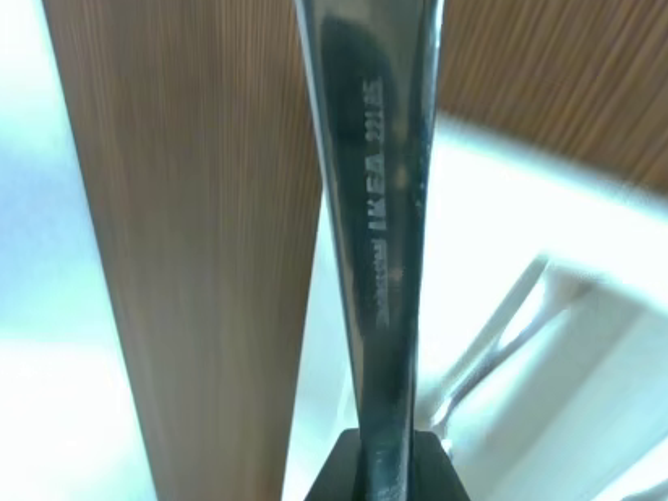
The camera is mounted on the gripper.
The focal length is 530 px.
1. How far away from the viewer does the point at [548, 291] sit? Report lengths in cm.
18.8 cm
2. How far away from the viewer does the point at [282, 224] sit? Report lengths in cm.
23.7 cm
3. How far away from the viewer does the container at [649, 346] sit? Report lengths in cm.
18.0 cm
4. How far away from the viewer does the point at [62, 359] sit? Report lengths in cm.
34.0 cm
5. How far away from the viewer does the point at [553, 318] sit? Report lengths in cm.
19.4 cm
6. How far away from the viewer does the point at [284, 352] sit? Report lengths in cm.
30.2 cm
